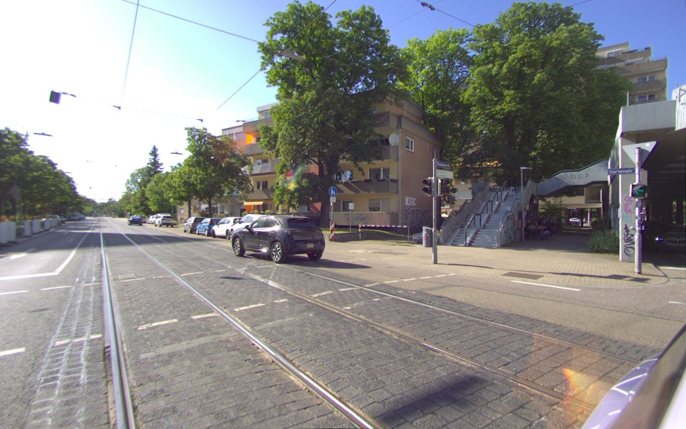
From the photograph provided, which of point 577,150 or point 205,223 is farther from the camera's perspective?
point 577,150

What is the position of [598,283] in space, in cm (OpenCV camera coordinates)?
(641, 173, 873)

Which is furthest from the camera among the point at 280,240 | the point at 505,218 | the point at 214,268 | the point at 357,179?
the point at 357,179

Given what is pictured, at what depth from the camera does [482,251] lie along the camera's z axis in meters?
15.5

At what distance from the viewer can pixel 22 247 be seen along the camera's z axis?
49.8 ft

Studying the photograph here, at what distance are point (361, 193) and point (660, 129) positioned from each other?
2229 cm

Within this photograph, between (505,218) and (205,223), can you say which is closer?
(505,218)

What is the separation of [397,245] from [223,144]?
25.7 m

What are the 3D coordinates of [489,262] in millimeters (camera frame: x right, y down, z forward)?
(5091, 1705, 11956)

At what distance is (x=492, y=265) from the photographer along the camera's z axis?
451 inches

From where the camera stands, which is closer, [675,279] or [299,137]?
[675,279]

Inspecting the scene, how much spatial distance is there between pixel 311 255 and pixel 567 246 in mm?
13934

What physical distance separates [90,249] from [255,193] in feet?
96.2

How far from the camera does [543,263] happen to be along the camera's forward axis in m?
12.0

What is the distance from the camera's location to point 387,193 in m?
31.7

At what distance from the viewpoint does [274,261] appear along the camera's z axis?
11.2m

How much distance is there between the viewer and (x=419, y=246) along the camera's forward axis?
56.2ft

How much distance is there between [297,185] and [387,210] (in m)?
8.23

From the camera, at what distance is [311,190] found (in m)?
26.8

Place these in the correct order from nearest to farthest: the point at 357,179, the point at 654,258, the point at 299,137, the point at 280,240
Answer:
the point at 280,240 → the point at 654,258 → the point at 299,137 → the point at 357,179

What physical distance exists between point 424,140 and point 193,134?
23267 mm

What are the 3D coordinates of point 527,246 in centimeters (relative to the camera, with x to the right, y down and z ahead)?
(940, 175, 1767)

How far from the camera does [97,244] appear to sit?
16.5m
